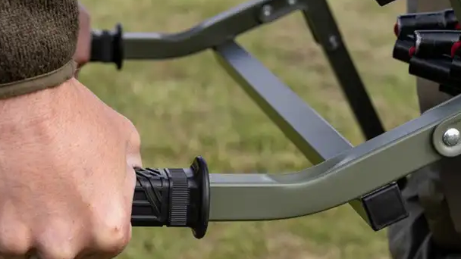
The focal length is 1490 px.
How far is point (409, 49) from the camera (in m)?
0.86
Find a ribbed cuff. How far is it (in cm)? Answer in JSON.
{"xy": [4, 89], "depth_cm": 70.7}
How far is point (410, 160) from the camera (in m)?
0.81
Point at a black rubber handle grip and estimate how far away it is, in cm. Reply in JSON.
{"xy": [173, 198], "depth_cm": 77.6}
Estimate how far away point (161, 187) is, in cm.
77.5
